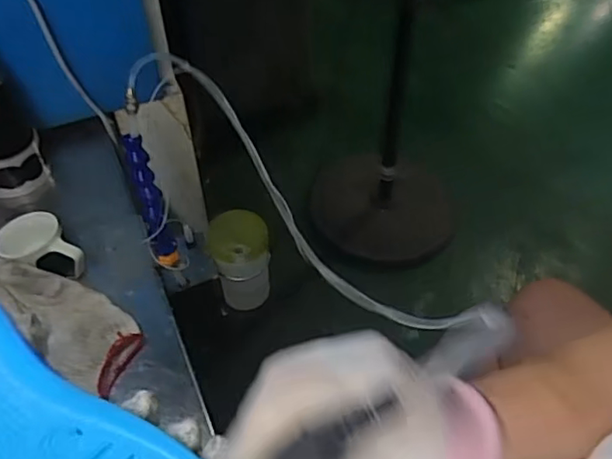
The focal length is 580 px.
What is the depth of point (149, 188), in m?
0.60
